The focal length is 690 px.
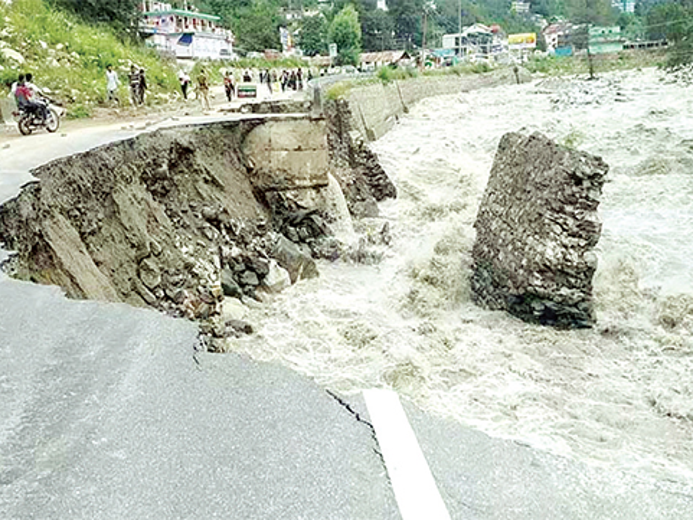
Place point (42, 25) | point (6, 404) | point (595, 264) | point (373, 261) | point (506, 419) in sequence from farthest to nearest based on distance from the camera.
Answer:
point (42, 25)
point (373, 261)
point (595, 264)
point (506, 419)
point (6, 404)

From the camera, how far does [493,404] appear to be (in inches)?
251

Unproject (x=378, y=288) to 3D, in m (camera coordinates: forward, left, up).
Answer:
(11.94, -0.55, -0.50)

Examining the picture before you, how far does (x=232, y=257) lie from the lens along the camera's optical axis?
39.7 ft

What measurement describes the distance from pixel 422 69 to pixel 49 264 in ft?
173

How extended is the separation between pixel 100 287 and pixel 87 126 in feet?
36.4

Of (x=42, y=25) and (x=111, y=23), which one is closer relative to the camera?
(x=42, y=25)

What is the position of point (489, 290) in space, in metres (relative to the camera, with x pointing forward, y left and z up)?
(10.45, -2.16, -0.46)

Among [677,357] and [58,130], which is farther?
[58,130]

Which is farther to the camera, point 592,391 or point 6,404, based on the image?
point 592,391

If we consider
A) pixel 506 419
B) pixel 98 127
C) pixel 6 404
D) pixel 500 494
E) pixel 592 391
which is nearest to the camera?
pixel 500 494

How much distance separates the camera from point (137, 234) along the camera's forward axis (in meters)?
10.3

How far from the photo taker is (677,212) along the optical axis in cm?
1682

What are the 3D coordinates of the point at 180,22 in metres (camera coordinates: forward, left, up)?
(74.39, 18.08, 25.93)

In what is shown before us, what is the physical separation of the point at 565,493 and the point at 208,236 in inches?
385

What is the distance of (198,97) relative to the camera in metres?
27.5

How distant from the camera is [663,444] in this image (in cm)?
593

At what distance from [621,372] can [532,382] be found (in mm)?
1350

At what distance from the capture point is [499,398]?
21.6 ft

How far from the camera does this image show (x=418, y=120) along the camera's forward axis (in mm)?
38108

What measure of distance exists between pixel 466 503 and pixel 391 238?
1230cm

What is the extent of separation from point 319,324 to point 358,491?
6.22m

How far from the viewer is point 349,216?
15959mm
